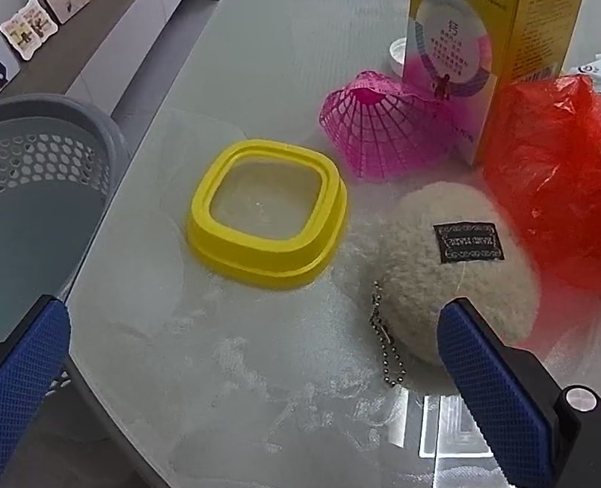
What's the distance from my viewpoint to the spot at pixel column 290, row 336 (mm)? Return JSON.
Answer:
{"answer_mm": 187}
Between the spot at pixel column 504, row 87 and the spot at pixel column 108, row 160, what's closest to the camera? Return JSON.
Answer:
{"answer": "spot at pixel column 504, row 87"}
Give an estimate of the distance between the spot at pixel column 108, row 160 and the spot at pixel column 75, row 184. Answer in mm. Return JSON.
Answer:
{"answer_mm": 135}
Could you estimate how far the spot at pixel column 361, row 196 is from the camera (mm)? Return JSON.
Answer:
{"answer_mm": 227}
Give me the range from the camera to the spot at pixel column 539, row 329. Answer in mm. Return JSON.
Answer:
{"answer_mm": 183}
Where along the depth axis is the spot at pixel column 75, row 184, counting from the camera (mm)? Return JSON.
Answer:
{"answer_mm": 382}
Less than 900 mm between the lens and the spot at pixel column 31, row 485? Return JSON.
Answer:
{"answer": true}
